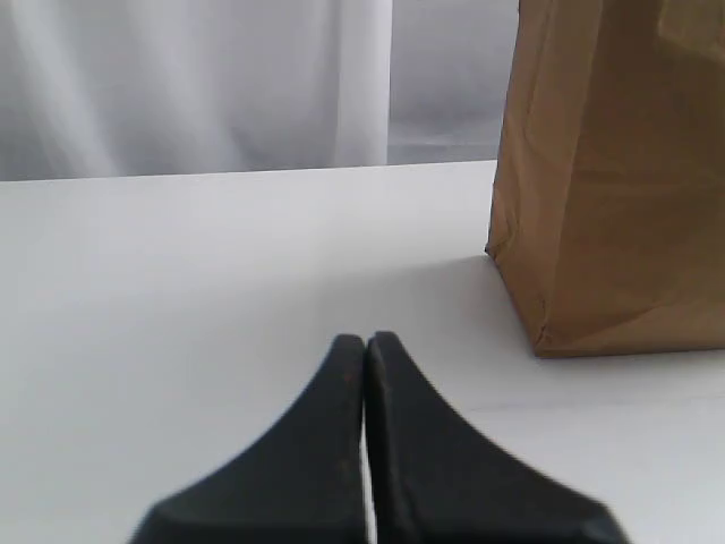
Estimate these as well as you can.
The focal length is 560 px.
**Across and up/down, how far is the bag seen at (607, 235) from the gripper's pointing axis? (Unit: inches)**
right 5.5 / down 1.4

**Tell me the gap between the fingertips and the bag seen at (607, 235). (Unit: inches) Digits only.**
9.9

